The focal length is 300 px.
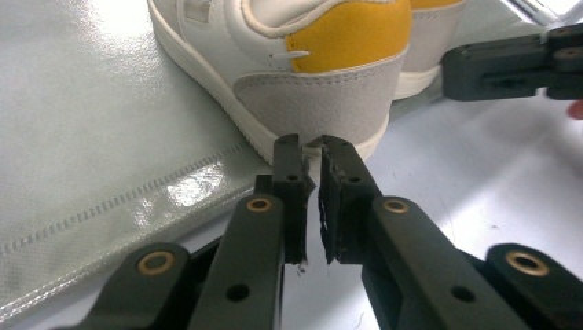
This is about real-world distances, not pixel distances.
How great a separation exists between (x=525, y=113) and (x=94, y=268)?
261mm

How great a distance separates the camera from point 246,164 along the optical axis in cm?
13.9

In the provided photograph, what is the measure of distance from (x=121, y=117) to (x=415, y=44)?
0.144 m

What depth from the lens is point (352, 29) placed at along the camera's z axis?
9.5 cm

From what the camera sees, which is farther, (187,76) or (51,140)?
(187,76)

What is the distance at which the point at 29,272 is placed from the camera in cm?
10.3

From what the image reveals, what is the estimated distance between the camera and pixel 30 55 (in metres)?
0.143

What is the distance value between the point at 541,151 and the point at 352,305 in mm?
162

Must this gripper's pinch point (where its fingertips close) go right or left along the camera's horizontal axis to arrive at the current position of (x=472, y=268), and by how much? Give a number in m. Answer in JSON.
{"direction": "right", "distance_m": 0.028}

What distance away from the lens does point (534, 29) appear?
25.4 cm

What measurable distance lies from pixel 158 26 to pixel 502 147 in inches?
7.98

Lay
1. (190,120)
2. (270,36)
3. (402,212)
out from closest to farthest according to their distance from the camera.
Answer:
(402,212) → (270,36) → (190,120)

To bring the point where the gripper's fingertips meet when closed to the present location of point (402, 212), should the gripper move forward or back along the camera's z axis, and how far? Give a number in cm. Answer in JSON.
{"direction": "back", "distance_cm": 4.0}

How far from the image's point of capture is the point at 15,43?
145 mm

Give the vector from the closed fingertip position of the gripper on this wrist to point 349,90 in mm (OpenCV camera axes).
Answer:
(14, -20, -12)

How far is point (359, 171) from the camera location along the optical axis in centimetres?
8.2

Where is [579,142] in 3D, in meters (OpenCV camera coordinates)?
(0.194, -0.015, 0.200)

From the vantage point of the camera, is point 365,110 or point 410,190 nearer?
point 365,110

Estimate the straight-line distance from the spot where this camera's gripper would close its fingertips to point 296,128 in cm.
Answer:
0.9

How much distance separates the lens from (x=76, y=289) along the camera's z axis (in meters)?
0.104

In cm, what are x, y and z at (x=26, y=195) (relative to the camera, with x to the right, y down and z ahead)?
(-10.2, 1.2, 11.4)

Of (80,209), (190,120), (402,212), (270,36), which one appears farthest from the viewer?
(190,120)

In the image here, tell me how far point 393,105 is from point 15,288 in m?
0.187

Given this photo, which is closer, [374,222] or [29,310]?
[374,222]

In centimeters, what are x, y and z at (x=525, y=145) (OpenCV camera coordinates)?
(14.8, -1.3, 18.8)

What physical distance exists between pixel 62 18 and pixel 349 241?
0.612 ft

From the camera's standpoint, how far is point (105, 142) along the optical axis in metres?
0.131
